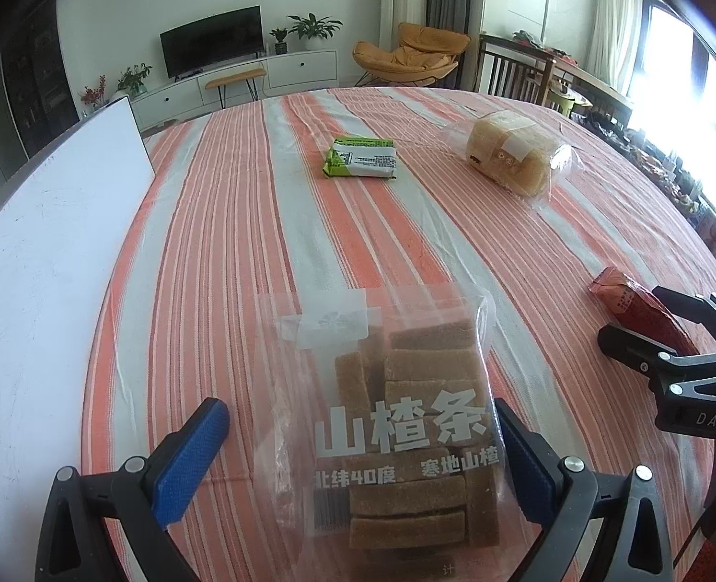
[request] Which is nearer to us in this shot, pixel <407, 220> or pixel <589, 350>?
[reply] pixel <589, 350>
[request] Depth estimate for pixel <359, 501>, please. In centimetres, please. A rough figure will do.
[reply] 7
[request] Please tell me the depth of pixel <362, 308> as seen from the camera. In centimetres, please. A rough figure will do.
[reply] 14
